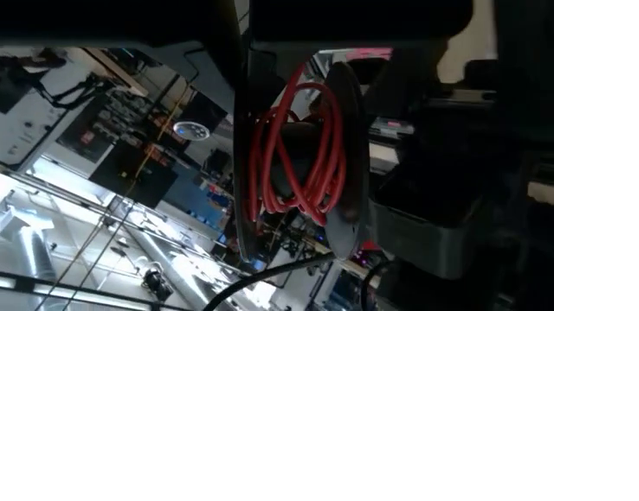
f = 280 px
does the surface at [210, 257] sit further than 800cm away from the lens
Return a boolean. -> False
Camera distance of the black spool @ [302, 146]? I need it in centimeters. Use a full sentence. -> The distance from the camera to the black spool @ [302, 146] comes out to 12cm.
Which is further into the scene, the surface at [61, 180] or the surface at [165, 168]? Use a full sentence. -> Depth comparison of the surface at [61, 180] and the surface at [165, 168]: the farther is the surface at [61, 180].
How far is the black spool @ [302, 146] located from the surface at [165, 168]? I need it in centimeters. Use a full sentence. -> The real-world distance between the black spool @ [302, 146] and the surface at [165, 168] is approximately 275cm.
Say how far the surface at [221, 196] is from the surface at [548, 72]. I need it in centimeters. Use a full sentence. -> A string stretched from the surface at [221, 196] to the surface at [548, 72] would measure 562cm.
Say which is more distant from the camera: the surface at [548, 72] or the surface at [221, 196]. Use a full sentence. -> Checking the surface at [548, 72] against the surface at [221, 196], the farther from the camera turns out to be the surface at [221, 196].
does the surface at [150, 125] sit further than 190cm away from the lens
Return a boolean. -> True
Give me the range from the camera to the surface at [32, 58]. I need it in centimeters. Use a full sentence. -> Seen from the camera, the surface at [32, 58] lies at a depth of 251cm.
